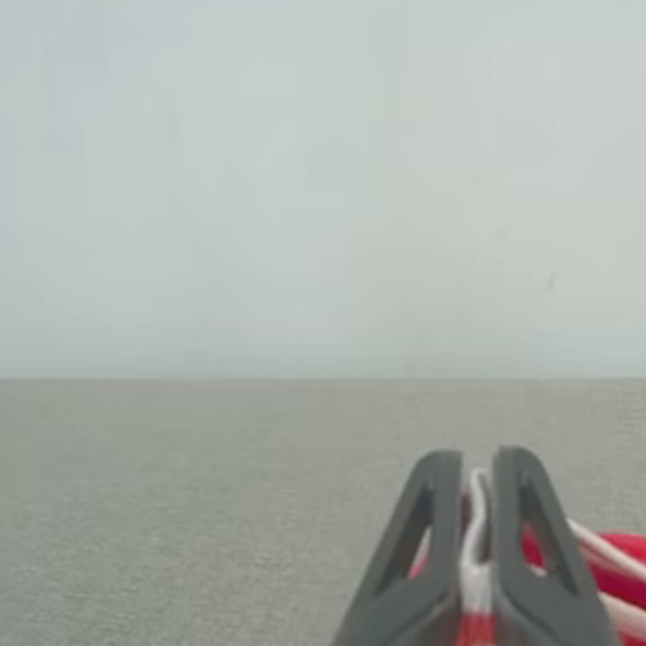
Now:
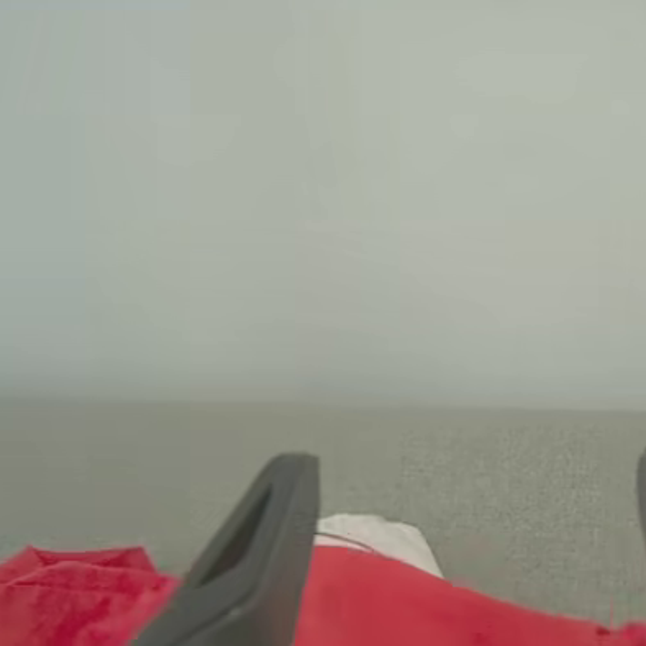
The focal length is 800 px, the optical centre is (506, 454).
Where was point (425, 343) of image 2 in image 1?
[535, 321]
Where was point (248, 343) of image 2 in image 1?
[357, 326]
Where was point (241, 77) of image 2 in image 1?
[359, 55]
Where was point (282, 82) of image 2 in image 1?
[399, 58]
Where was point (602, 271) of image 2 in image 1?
out of view
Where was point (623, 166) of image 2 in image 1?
out of view
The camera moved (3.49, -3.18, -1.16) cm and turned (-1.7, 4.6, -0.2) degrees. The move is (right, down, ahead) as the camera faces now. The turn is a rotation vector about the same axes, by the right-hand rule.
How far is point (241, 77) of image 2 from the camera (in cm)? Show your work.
Same point in image 1: (359, 55)
Lens distortion: small
With the camera's turn undone = (359, 55) rotated by (1.7, -4.6, 0.2) degrees = (290, 17)
Shift in y = 17 - 77 = -60 px
Pixels from centre = 17 - 454 = -437 px
Depth = (focal length * move down - pixels from centre * move ahead) / shift = (800 * (-3.18) - (-437) * (-1.16)) / (-60) = (-2544 - 506.92) / (-60) = -3050.92 / (-60) = 50.8 cm
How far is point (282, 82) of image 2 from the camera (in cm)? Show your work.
Same point in image 1: (399, 58)
Lens distortion: small
With the camera's turn undone = (399, 58) rotated by (1.7, -4.6, 0.2) degrees = (332, 22)
Shift in y = 22 - 82 = -60 px
Pixels from centre = 22 - 454 = -432 px
Depth = (focal length * move down - pixels from centre * move ahead) / shift = (800 * (-3.18) - (-432) * (-1.16)) / (-60) = (-2544 - 501.12) / (-60) = -3045.12 / (-60) = 50.8 cm
